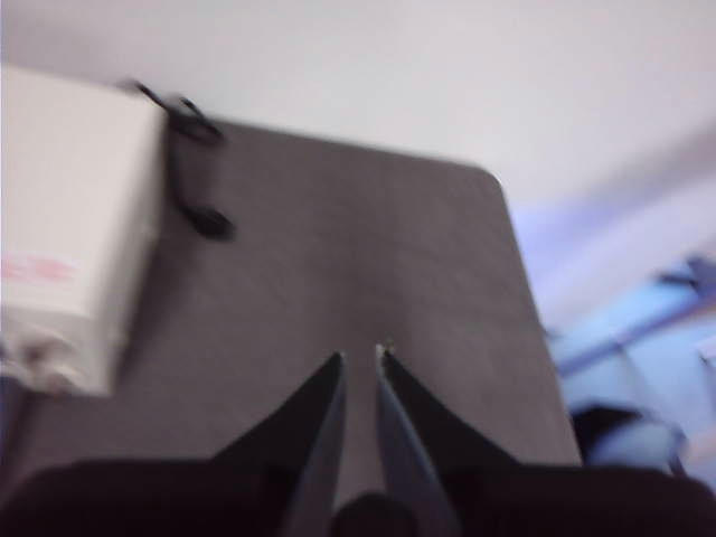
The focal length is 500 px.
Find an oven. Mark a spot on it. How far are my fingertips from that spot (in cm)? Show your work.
Where the fingertips would meet: at (366, 364), depth ≈ 13.4 cm
Oven: at (68, 224), depth ≈ 33.5 cm
Ahead = object depth − fingertip depth = 33.5 − 13.4 = 20.1 cm
Right of the fingertips ≈ -19.7 cm
Down from the fingertips ≈ -5.4 cm
Total distance = √(ahead² + right² + down²) = √(20.1² + (-19.7)² + (-5.4)²) = 28.7 cm
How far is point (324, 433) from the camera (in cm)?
9.3
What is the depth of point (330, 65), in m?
0.648
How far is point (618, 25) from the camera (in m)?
0.636
